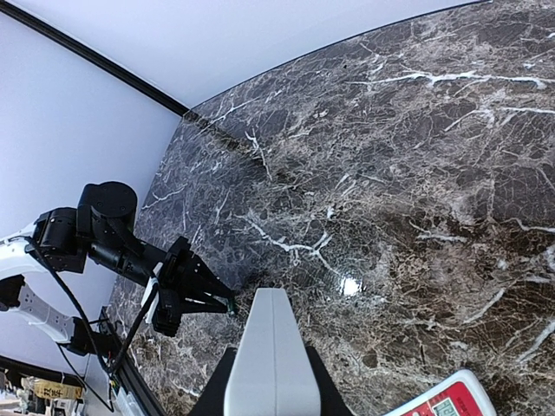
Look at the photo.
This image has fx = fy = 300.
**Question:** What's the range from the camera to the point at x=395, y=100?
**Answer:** 33.0 cm

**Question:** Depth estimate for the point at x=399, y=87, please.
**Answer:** 33.2 cm

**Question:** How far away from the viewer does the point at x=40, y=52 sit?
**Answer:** 65.3 cm

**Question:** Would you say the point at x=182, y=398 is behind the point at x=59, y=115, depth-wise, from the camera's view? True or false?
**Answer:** false

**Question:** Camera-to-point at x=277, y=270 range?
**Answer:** 36.2 cm

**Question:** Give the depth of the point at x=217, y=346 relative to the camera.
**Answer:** 38.2 cm

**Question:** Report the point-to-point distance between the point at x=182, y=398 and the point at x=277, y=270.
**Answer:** 26.4 cm

